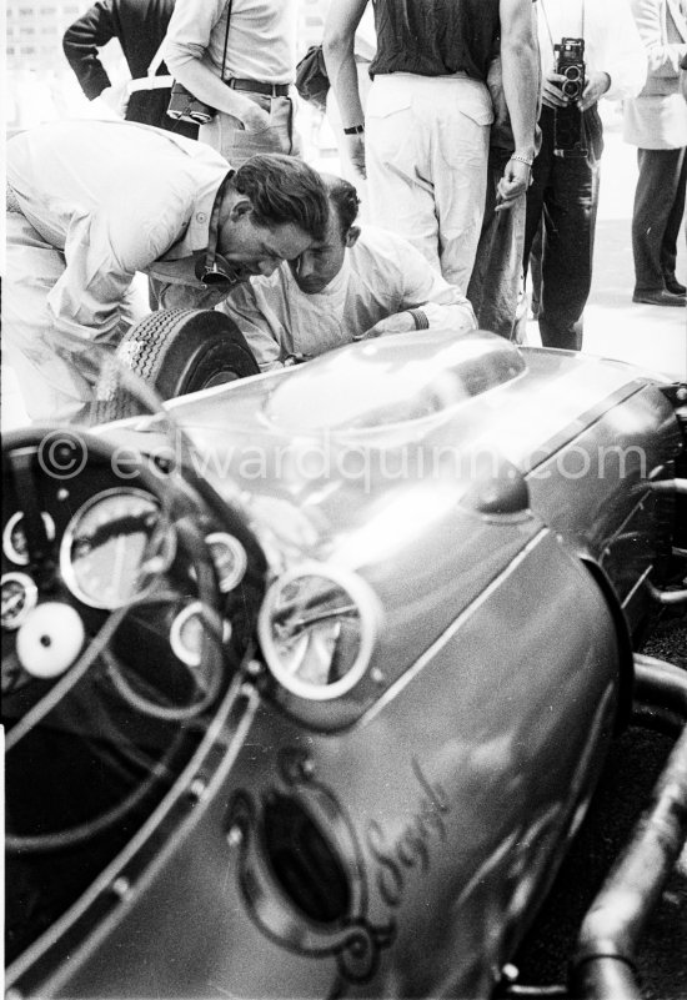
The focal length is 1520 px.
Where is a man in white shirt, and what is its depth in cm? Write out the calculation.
Position in the image: (344, 292)
Endpoints: (216, 307), (436, 272)
Apparent size = sqrt((436 - 216)**2 + (307 - 272)**2) = 223 px
True size ~ 60.8 cm
Depth = focal length * true size / apparent size = 1520 * 60.8 / 223 = 414.4 cm
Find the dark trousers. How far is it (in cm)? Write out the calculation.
Position in the image: (563, 232)
Endpoints: (551, 110), (561, 347)
Apparent size = sqrt((561 - 551)**2 + (347 - 110)**2) = 237 px
True size ~ 76.2 cm
Depth = focal length * true size / apparent size = 1520 * 76.2 / 237 = 488.7 cm
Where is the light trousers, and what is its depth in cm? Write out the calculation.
Position in the image: (430, 165)
Endpoints: (417, 75), (462, 292)
Apparent size = sqrt((462 - 417)**2 + (292 - 75)**2) = 222 px
True size ~ 64.0 cm
Depth = focal length * true size / apparent size = 1520 * 64.0 / 222 = 438.2 cm
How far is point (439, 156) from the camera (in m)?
4.354
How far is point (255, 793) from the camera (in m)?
2.580
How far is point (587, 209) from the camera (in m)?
4.903
